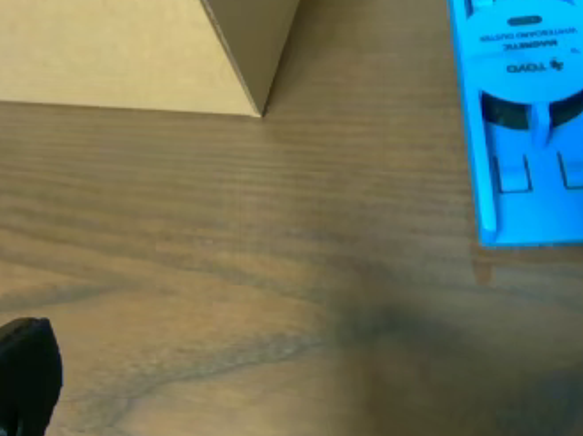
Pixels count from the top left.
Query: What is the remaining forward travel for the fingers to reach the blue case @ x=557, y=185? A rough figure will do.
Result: 11 cm
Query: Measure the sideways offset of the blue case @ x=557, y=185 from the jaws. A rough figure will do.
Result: right by 8 cm
